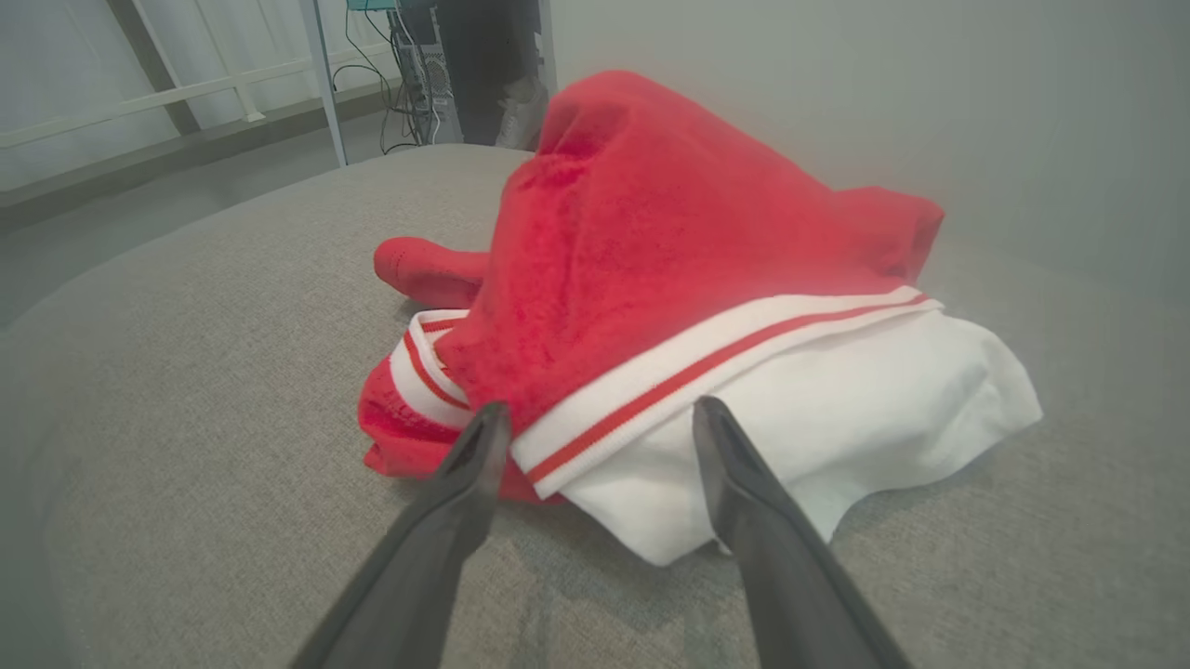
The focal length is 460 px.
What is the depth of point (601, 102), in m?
0.131
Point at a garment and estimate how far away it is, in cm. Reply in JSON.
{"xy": [695, 277], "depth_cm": 12.7}
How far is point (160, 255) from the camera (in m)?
0.364
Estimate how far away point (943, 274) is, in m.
0.275
